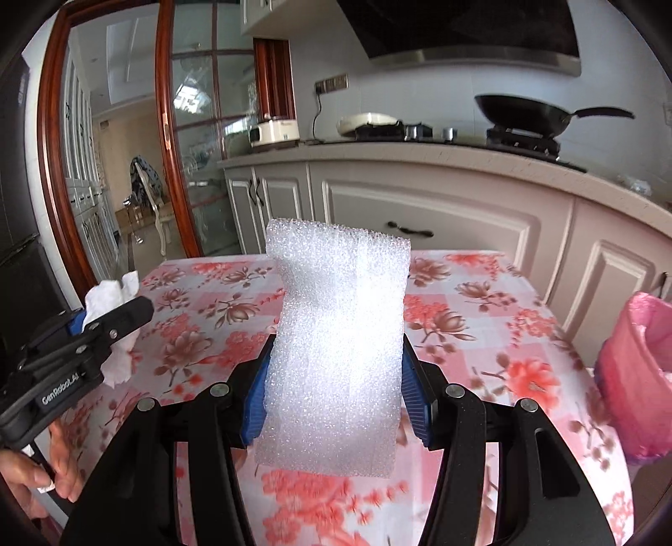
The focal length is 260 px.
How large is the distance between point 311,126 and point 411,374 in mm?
1649

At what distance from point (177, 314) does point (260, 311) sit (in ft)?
0.502

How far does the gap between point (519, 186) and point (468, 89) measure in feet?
2.299

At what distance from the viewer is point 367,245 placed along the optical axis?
0.310 feet

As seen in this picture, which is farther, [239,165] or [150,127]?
[150,127]

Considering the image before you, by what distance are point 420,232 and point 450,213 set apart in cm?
9.2

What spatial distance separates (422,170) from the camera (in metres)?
0.512

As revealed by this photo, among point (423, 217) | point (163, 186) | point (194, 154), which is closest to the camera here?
point (423, 217)

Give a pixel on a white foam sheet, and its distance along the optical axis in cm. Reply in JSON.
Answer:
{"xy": [340, 336], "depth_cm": 9.5}

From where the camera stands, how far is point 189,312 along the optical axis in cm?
36.7

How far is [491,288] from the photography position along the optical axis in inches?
14.03

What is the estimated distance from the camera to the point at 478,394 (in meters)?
0.209

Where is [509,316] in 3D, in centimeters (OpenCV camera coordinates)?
(23.6, 5.3, 29.8)

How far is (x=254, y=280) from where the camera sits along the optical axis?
0.439m

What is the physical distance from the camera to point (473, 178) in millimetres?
437

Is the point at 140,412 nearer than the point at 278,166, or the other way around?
the point at 140,412

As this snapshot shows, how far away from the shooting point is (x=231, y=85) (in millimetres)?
1219

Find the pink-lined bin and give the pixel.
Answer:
[630, 370]

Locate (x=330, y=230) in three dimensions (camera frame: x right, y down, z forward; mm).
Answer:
(-3, -17, 94)
